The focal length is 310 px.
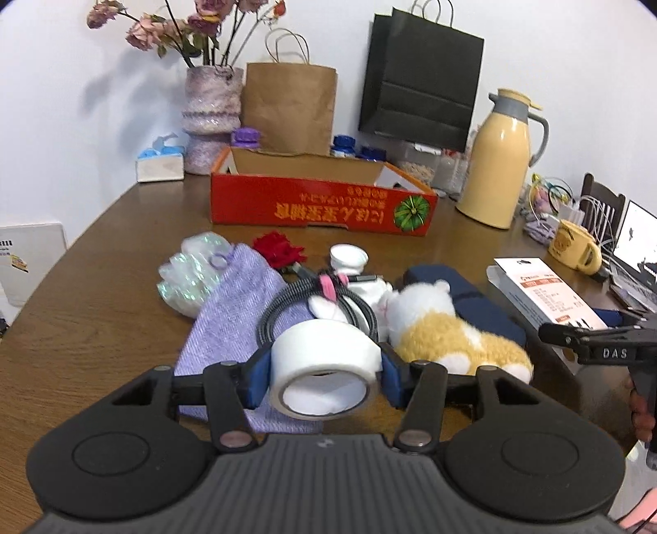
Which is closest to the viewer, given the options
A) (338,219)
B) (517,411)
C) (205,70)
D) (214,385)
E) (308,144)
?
(517,411)

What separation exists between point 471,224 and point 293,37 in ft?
1.939

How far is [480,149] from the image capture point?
1.842 feet

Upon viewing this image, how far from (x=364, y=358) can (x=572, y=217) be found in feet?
3.246

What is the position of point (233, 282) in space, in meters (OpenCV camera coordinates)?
(-0.070, 0.006, 0.221)

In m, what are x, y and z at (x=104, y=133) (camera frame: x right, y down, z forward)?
(-0.566, -0.358, 0.569)

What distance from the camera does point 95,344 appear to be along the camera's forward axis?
7.16 inches

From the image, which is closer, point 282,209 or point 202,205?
point 282,209

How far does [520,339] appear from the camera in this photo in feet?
0.747

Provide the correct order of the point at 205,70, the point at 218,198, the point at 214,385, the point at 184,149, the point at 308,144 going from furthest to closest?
1. the point at 308,144
2. the point at 184,149
3. the point at 205,70
4. the point at 218,198
5. the point at 214,385

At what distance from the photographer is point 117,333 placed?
19.8 cm

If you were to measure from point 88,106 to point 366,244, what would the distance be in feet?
2.544

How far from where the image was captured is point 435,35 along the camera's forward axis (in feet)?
1.708

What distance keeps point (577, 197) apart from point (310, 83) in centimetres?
115.1

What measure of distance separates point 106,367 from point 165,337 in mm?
54

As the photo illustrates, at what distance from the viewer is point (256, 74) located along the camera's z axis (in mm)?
556

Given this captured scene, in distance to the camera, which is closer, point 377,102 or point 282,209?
point 282,209

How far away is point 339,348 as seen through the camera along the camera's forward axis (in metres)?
0.117

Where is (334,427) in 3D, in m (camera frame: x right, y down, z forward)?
(0.005, 0.093, 0.169)

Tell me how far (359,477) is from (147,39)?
0.616 meters

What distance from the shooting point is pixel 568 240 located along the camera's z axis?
479 mm

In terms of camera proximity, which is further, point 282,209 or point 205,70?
point 205,70

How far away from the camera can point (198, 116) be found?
51.9cm
